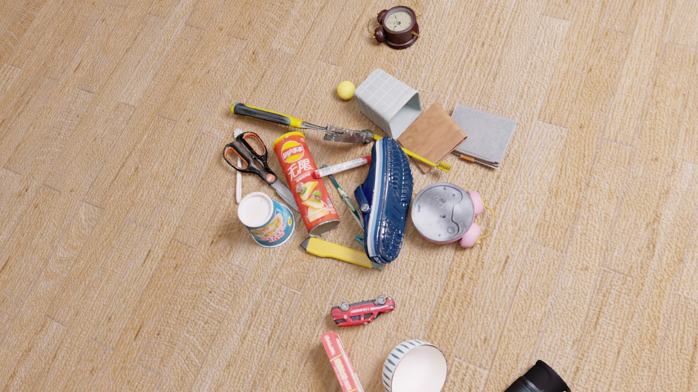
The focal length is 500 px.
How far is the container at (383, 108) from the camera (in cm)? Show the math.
Opposite edges: (365, 79), (413, 121)
Real size across the line of sight ≈ 13.3 cm
Size in pixels = √((413 − 365)² + (121 − 79)²) = 64 px
Distance from the camera = focal length × real size / size in pixels = 500 × 13.3 / 64 = 103.9 cm
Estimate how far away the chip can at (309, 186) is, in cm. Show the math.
Opposite edges: (284, 134), (326, 233)
Real size across the line of sight ≈ 21.9 cm
Size in pixels = √((326 − 284)² + (233 − 134)²) = 108 px
Distance from the camera = focal length × real size / size in pixels = 500 × 21.9 / 108 = 101.4 cm
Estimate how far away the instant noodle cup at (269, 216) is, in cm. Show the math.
Opposite edges: (249, 193), (285, 242)
Real size across the line of sight ≈ 12.0 cm
Size in pixels = √((285 − 249)² + (242 − 193)²) = 61 px
Distance from the camera = focal length × real size / size in pixels = 500 × 12.0 / 61 = 98.4 cm
